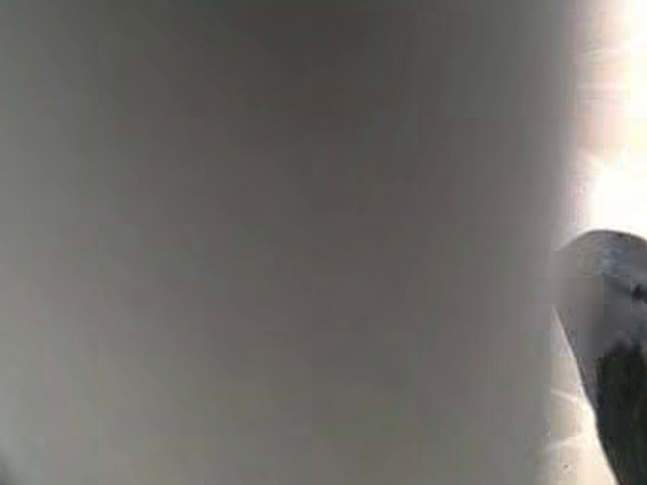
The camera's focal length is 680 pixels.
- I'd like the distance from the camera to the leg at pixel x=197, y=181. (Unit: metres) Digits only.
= 0.047
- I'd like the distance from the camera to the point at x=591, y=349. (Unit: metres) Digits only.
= 0.074
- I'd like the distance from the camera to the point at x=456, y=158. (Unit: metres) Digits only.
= 0.050
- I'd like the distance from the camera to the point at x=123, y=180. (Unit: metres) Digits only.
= 0.047
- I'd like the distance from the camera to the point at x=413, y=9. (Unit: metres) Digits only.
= 0.041
